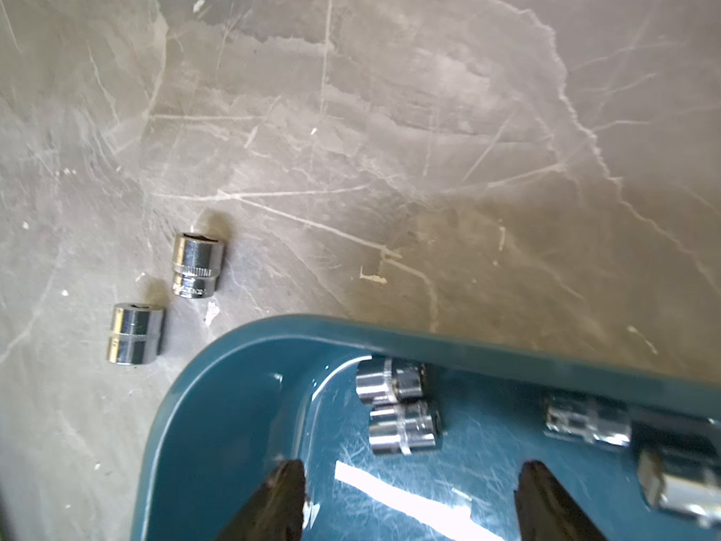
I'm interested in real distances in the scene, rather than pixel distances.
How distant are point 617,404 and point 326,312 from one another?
11.6 centimetres

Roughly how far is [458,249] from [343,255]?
0.051 meters

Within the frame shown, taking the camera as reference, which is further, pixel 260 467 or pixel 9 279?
pixel 9 279

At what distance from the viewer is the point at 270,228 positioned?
0.580ft

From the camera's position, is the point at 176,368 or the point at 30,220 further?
the point at 30,220

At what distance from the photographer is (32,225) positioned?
233 millimetres

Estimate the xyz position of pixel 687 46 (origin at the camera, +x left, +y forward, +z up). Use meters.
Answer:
(-0.119, 0.119, 0.077)

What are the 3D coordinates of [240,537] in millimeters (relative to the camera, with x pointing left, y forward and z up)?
(22, 71, -47)

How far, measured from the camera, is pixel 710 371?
11.1cm

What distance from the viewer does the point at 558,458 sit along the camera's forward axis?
4.91 inches

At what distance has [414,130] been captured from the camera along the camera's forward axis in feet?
0.506

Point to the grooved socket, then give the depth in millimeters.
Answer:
(135,333), 181 millimeters

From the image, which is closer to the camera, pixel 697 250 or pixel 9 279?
pixel 697 250

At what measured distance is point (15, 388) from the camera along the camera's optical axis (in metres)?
0.232

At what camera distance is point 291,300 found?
0.562 feet

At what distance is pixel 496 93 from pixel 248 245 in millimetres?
129

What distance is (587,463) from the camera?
121 millimetres

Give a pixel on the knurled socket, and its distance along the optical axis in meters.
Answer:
(197,264), 0.170 meters

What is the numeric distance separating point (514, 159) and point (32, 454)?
29.6 centimetres
